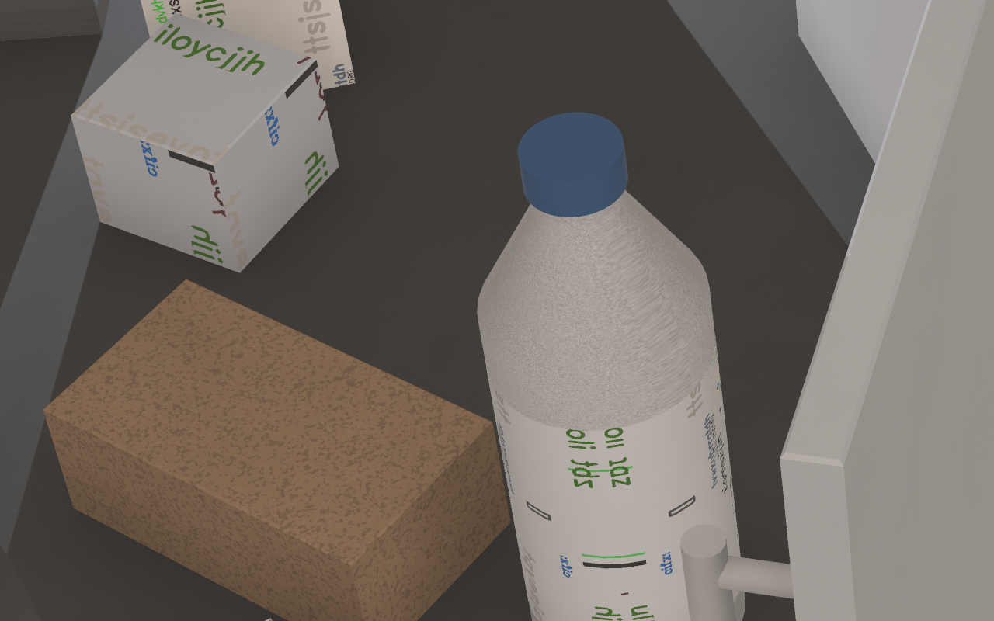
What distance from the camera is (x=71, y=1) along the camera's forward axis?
133.2 centimetres

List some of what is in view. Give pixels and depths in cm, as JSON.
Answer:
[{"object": "box", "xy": [213, 137], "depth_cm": 120.6}]

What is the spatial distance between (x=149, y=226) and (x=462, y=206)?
11.4 cm

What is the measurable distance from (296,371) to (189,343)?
0.134 ft

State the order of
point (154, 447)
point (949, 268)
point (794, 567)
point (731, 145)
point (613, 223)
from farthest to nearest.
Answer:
point (731, 145)
point (154, 447)
point (613, 223)
point (949, 268)
point (794, 567)

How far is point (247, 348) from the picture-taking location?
44.54 inches

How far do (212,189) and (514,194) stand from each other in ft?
0.373

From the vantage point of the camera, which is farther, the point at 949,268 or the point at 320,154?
the point at 320,154

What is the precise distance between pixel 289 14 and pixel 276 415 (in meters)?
0.221

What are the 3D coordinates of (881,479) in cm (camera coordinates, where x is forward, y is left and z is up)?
(77.4, -8.7, -3.8)

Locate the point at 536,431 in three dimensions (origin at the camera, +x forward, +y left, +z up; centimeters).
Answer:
(99.8, -1.2, -3.6)

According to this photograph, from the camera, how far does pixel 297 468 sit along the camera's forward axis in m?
1.088

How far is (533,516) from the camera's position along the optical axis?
1.030 m

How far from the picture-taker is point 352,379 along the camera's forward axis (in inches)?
43.88

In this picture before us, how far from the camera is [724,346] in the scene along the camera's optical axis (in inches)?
46.23

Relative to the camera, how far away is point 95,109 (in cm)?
122.6

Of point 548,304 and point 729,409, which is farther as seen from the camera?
point 729,409

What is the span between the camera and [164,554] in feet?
3.722
